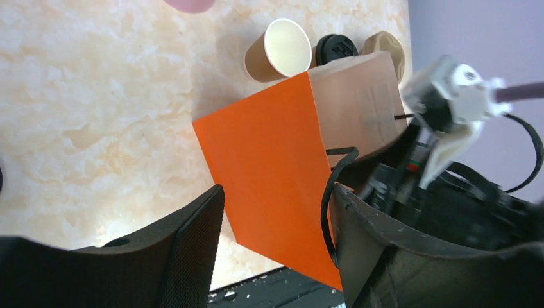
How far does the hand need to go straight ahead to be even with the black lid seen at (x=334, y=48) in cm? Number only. 34.9
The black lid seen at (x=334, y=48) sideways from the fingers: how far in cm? right 9.7
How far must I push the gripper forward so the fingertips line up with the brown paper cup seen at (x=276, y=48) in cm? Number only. 29.9
